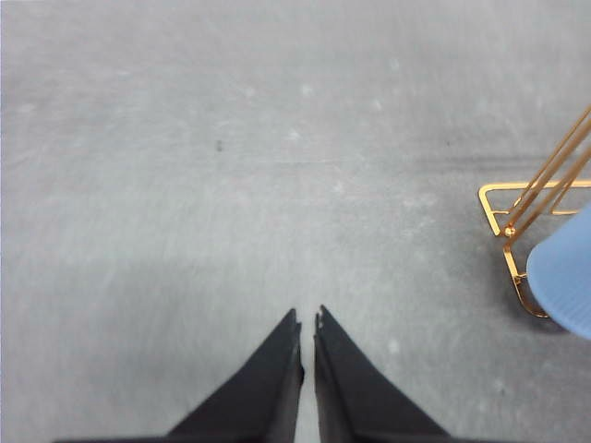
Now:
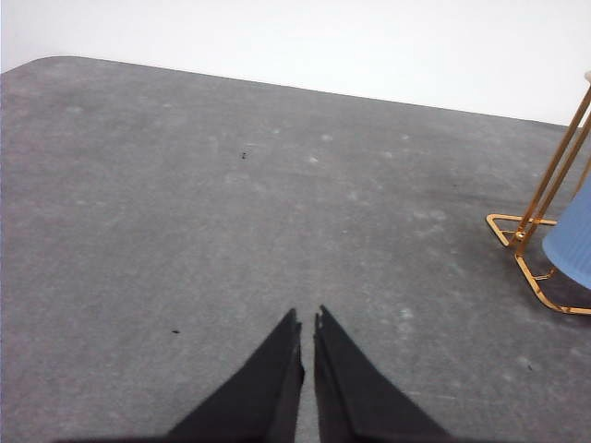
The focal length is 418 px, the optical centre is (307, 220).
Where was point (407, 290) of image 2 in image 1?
[394, 316]
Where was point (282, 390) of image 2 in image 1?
on the gripper
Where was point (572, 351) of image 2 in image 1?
[545, 364]
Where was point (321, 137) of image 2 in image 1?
[301, 91]
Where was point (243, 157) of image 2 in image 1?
[219, 148]
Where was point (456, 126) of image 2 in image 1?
[456, 30]
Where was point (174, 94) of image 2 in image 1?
[126, 49]
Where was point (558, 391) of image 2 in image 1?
[524, 415]
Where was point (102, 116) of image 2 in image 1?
[59, 113]
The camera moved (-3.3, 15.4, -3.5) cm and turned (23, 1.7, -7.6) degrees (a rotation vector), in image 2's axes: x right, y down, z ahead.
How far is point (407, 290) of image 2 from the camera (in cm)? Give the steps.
In image 1: (394, 316)
Lens distortion: small
Corrected for the turn = (394, 316) rotated by (-23, -1.7, 7.6) degrees = (369, 534)
Parallax in y = 534 - 290 = 244 px
Pixels from centre = 534 - 220 = 314 px
Depth = (focal length * move down - pixels from centre * move ahead) / parallax = (418 * 15.4 - 314 * (-3.5)) / 244 = (6437.2 - (-1099)) / 244 = 7536.2 / 244 = 30.9 cm
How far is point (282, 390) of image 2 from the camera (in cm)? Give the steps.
In image 1: it moves with the camera, so can't triangulate
Estimated depth ~ 8.1 cm
